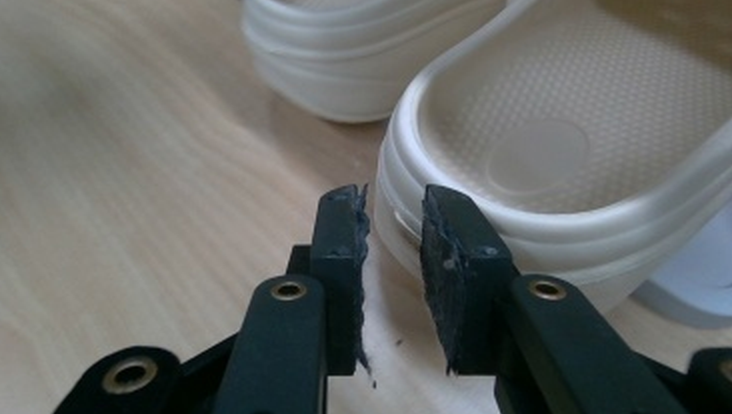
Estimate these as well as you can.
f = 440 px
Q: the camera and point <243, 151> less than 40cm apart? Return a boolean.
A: True
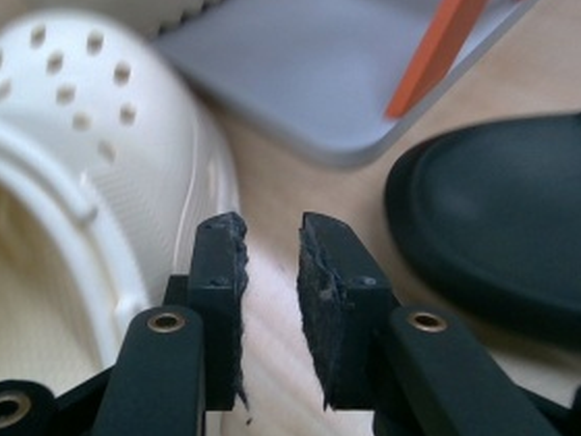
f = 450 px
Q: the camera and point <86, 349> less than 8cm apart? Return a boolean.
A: False
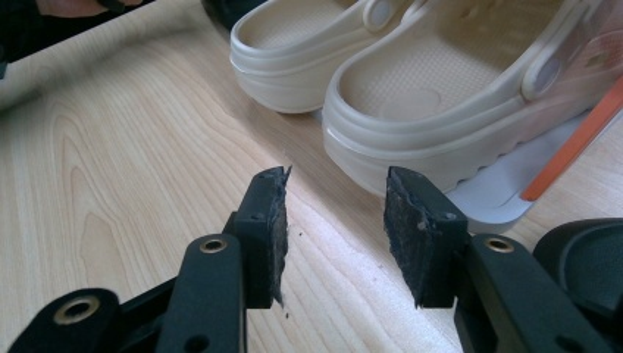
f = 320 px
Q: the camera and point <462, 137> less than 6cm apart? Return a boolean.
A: False
